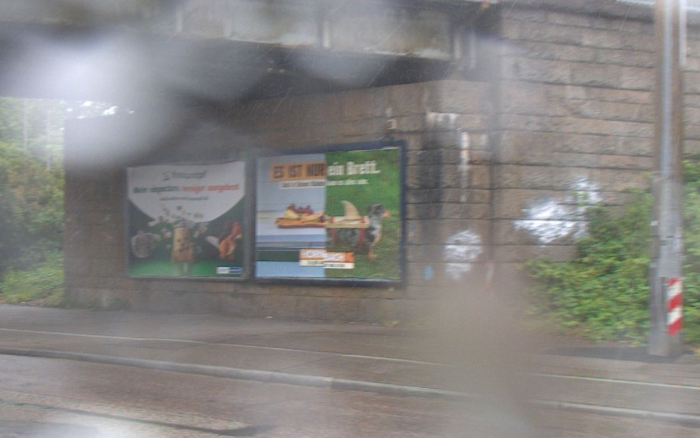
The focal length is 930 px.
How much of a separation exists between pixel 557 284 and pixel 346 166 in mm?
4844

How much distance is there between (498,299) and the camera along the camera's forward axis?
18.1 meters

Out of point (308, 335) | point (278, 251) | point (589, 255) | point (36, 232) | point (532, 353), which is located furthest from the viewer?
point (36, 232)

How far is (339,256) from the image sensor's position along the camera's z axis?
19.4 metres

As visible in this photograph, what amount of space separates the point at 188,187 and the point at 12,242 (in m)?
12.8

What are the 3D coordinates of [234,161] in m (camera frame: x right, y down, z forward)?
(-2.59, -1.23, 20.94)

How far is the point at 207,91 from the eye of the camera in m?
23.3

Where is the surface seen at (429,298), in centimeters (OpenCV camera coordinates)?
(158, 150, 1851)

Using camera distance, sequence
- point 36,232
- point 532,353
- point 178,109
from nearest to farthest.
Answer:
point 532,353 < point 178,109 < point 36,232

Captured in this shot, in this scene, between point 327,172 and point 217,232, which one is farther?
point 217,232

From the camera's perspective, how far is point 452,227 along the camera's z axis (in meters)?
18.3

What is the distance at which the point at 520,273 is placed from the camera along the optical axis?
18.5 m

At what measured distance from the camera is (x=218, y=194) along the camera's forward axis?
21165 mm

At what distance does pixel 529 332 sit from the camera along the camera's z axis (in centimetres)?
1711

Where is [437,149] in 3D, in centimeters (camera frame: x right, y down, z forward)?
(172, -129, 1842)

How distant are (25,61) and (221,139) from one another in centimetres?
451

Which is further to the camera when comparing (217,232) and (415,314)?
(217,232)

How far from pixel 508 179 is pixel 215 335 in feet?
21.1

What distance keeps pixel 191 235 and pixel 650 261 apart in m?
10.1

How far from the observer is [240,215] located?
68.4 ft

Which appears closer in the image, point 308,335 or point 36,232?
point 308,335

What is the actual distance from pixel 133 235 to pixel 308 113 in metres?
5.67

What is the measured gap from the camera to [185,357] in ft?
46.2
